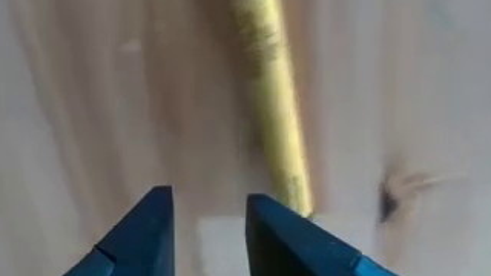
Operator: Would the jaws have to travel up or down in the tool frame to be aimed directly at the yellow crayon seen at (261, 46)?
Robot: Up.
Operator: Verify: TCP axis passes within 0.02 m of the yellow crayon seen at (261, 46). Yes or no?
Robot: No.
